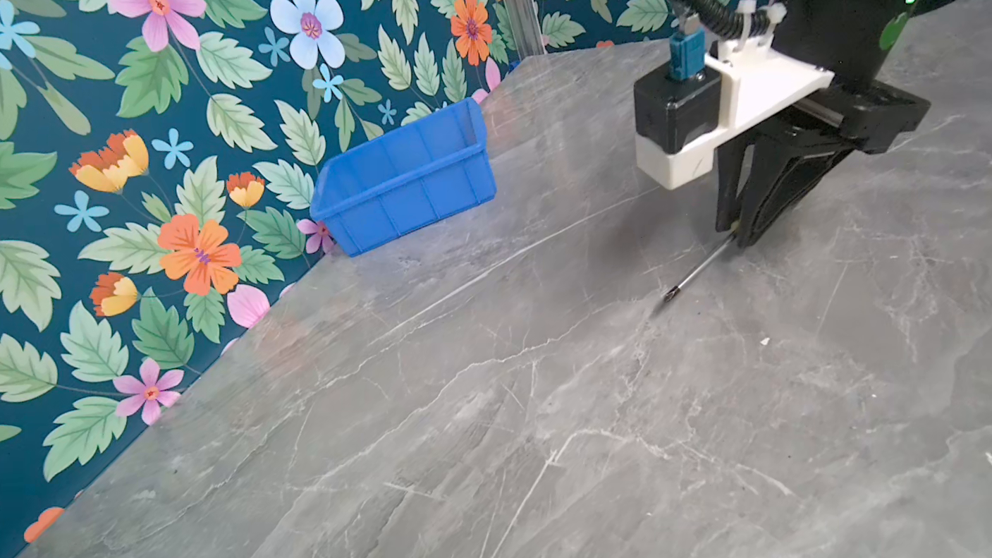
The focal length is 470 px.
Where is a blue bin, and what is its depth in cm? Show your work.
Pixel: (413, 177)
Edge pixels: (313, 218), (485, 146)
Apparent span = √((485 - 313)² + (218 - 146)²) = 186 px
Real span ≈ 19.5 cm
Depth = focal length · real span / apparent span = 470 · 19.5 / 186 = 49.3 cm
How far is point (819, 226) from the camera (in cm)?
34.9
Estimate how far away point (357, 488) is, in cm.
32.9
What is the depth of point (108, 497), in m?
0.412
